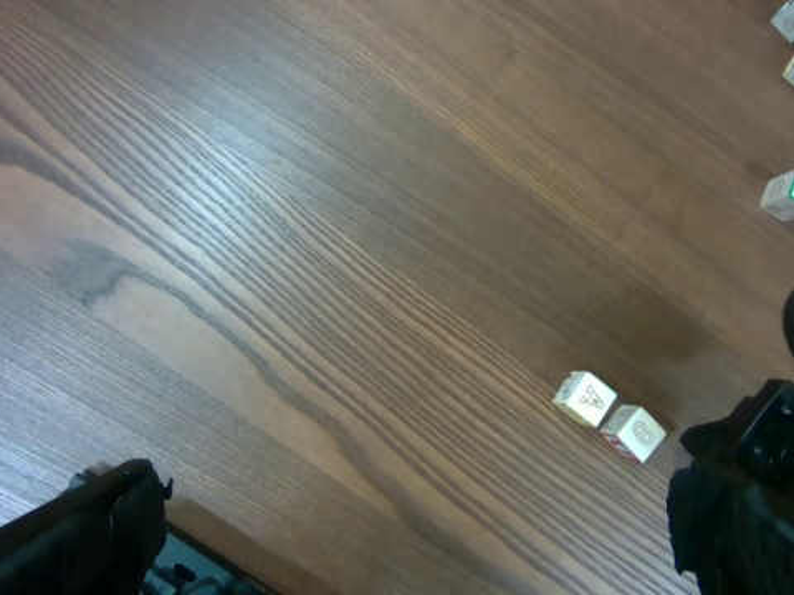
> Tell me if the cream cube seen at (631, 430) is wider than 50 mm.
No.
> How far away from the viewer does the cream cube seen at (631, 430) sit?
~396 mm.
